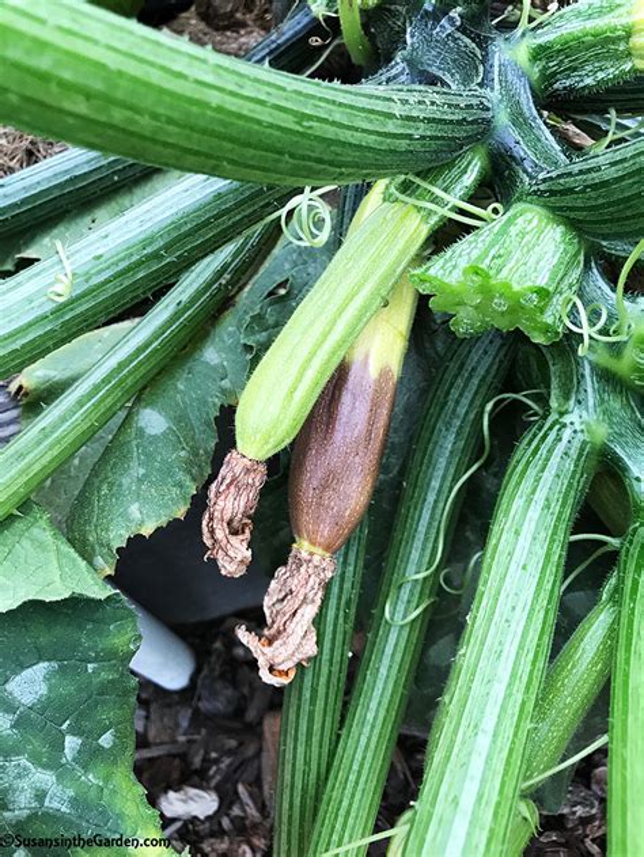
Width across the curly tendril at (450, 200), please. Reply in plain English. Answer: The width across the curly tendril at (450, 200) works out to 0.007 metres.
The small young zucchini at (321, 349) — how wide is it in reality? Reply in plain English. Answer: The true width of the small young zucchini at (321, 349) is 0.020 metres.
Longest dimension, the small young zucchini at (321, 349) vs the shriveled brown flower at (290, 615): which is greater? Reply in plain English. Answer: Between the small young zucchini at (321, 349) and the shriveled brown flower at (290, 615), the physically larger object is the small young zucchini.
Given the small young zucchini at (321, 349) and the green leaf at (161, 416), return the one farther from the camera. Reply in plain English. Answer: As for the small young zucchini at (321, 349) and the green leaf at (161, 416), the farther away is the green leaf.
